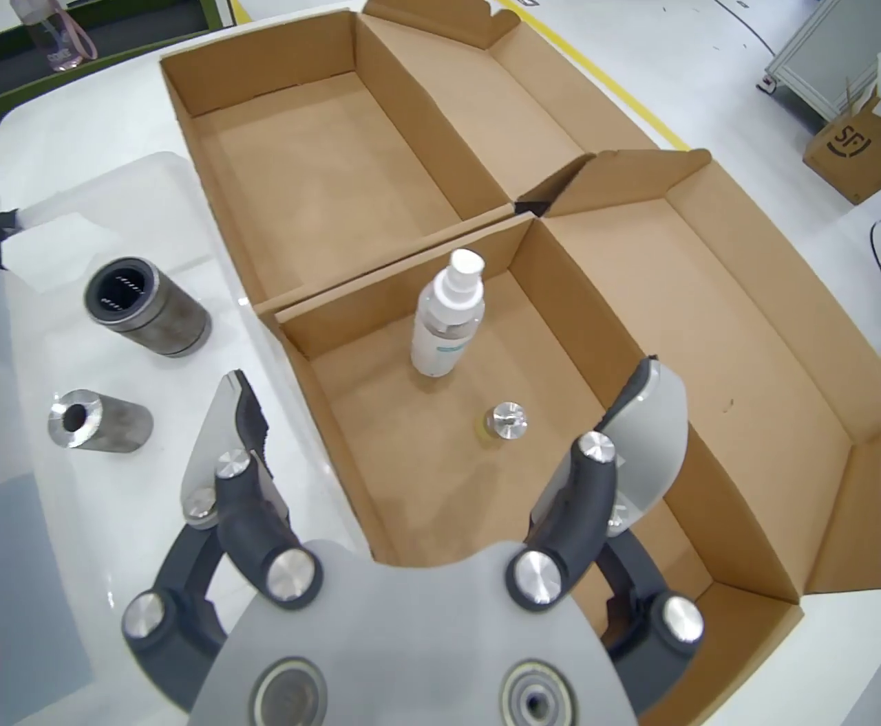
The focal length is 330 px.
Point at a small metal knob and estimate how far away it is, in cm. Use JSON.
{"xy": [505, 421], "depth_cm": 21.8}
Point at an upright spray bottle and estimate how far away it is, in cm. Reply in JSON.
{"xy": [446, 316], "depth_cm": 17.7}
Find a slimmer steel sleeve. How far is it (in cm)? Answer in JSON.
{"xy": [100, 421], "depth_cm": 19.8}
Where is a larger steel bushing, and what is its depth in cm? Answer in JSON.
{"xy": [146, 307], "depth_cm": 20.7}
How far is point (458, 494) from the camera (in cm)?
24.3
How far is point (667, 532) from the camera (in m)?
0.243
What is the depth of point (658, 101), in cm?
145.3
